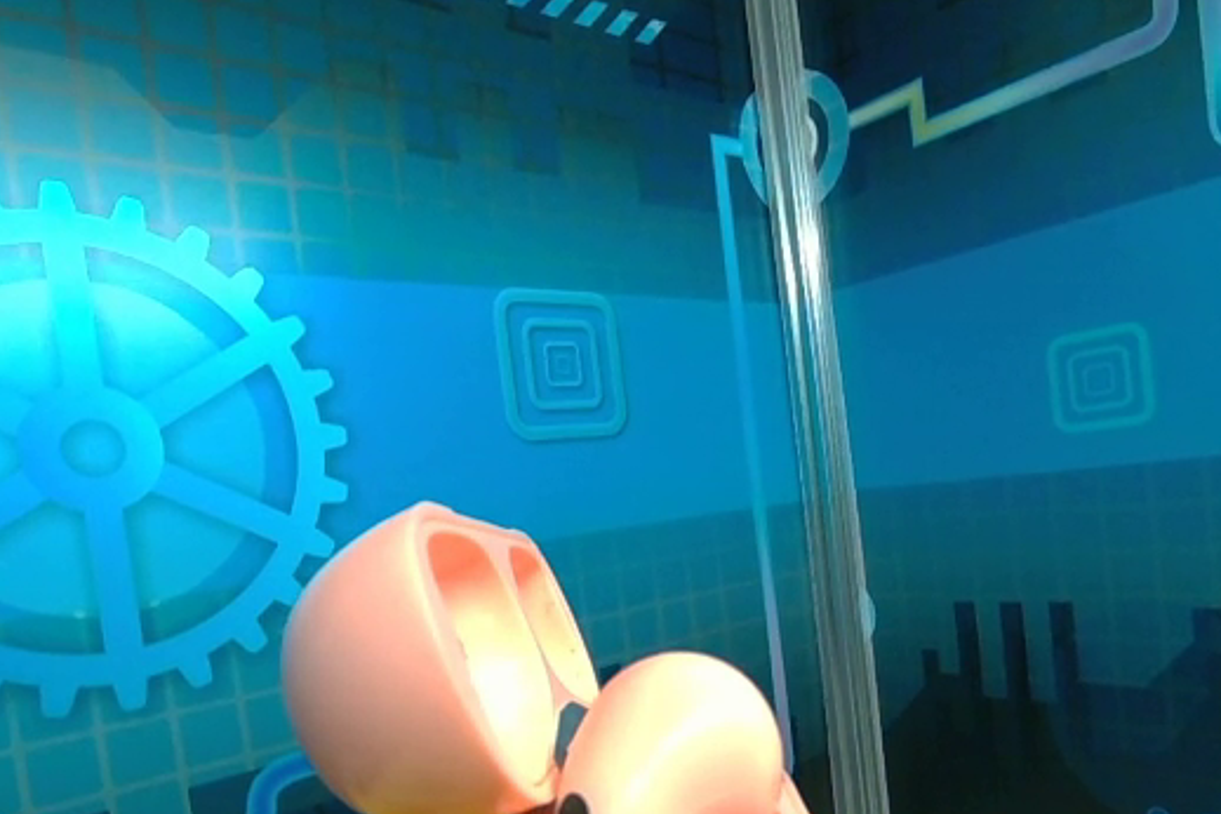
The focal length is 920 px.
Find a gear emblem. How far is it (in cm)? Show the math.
Position in the image: (114, 483)
Edges: (121, 201), (121, 704)
Span in the image = 704 - 201 = 503 px
Physical span ≈ 28.5 cm
Depth = focal length · physical span / span in the image = 920 · 28.5 / 503 = 52.1 cm
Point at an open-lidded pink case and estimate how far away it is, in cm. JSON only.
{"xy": [448, 706], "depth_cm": 6.7}
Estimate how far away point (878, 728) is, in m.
0.881
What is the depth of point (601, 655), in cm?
72.5
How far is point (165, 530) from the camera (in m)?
0.526
